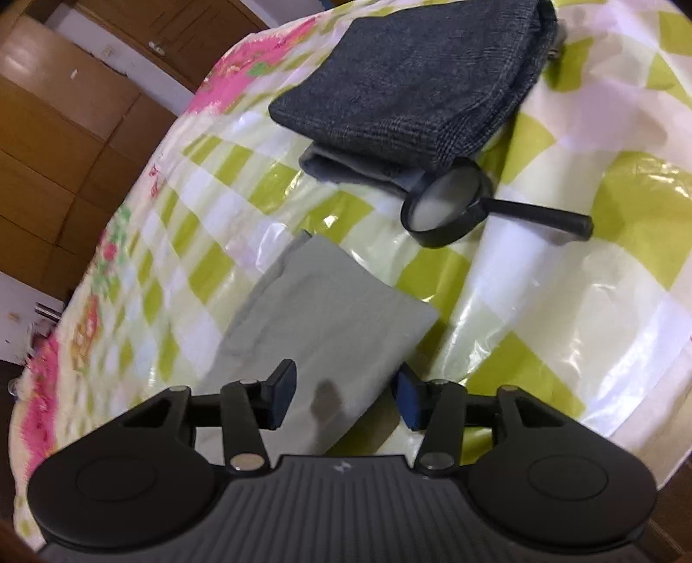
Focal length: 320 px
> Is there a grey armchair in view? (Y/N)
N
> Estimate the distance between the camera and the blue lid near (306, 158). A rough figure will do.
no blue lid visible
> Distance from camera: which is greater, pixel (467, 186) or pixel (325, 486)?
pixel (467, 186)
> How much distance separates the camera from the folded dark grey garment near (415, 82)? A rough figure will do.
20 cm
